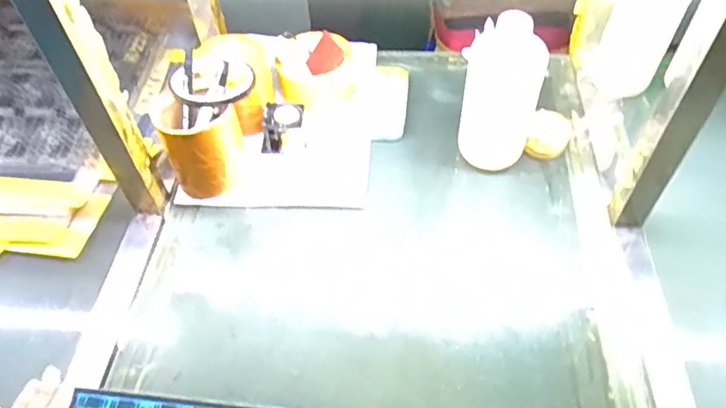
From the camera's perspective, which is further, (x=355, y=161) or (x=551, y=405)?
(x=355, y=161)

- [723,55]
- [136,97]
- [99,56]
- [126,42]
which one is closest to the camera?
[723,55]

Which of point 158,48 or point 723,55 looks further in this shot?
point 158,48

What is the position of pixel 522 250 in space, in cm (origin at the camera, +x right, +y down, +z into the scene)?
(16.3, 4.8, 56.3)

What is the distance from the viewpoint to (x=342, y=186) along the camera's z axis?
62.4 centimetres

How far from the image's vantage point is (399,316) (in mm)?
512

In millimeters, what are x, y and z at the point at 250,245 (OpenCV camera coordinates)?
(-115, 43, 566)

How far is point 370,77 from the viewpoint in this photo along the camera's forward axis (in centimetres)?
69.7

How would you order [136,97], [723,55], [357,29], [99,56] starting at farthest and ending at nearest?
[357,29] > [136,97] > [99,56] > [723,55]

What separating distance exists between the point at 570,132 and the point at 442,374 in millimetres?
315

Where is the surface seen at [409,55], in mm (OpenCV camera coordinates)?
(65, -209, 775)

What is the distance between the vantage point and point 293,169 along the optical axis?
637 millimetres

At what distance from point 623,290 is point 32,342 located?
22.29 inches

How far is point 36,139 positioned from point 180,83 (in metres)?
0.222

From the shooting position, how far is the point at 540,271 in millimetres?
548

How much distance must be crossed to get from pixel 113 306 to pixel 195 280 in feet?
0.261

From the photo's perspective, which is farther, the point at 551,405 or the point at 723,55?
the point at 551,405

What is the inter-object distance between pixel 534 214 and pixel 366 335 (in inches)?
9.01

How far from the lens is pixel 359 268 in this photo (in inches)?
21.34

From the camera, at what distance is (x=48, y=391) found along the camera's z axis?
47.0 cm

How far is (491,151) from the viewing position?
2.025 ft

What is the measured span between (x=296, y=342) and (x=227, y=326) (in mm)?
67

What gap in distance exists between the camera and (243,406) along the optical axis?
1.552 ft
